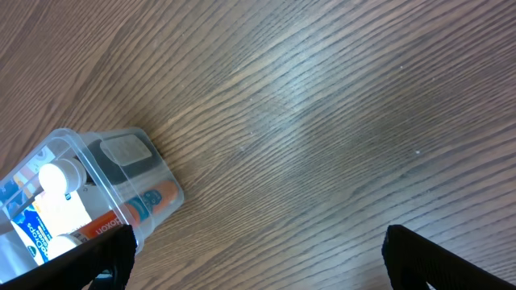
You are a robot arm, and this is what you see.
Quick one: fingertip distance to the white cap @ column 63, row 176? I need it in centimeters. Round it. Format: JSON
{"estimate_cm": 20}
